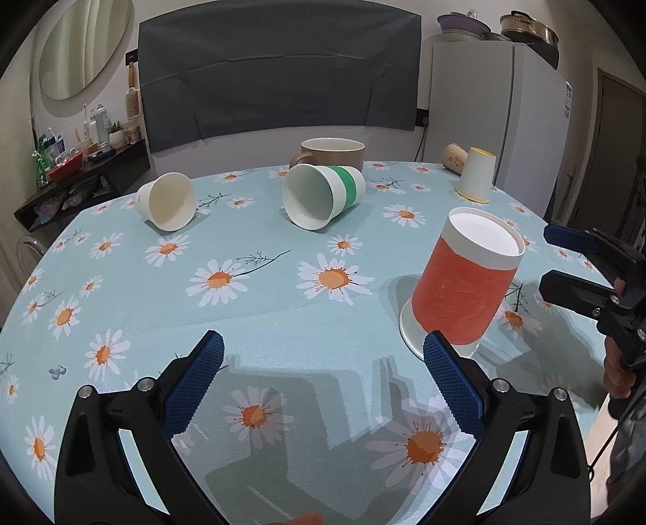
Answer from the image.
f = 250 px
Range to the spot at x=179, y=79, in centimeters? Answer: The depth is 61.9 cm.
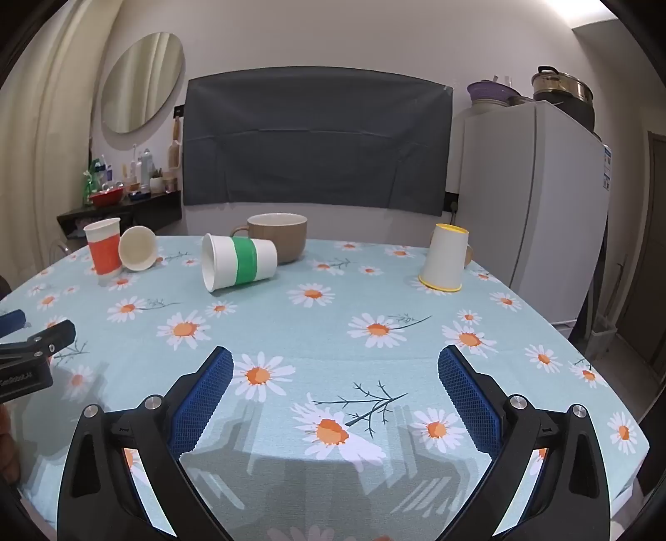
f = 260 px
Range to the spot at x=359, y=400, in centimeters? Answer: The depth is 17.3 cm.
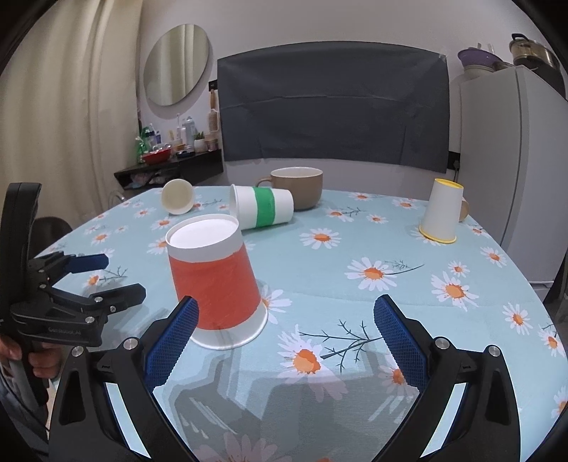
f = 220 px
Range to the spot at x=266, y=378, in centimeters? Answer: The depth is 13.1 cm.
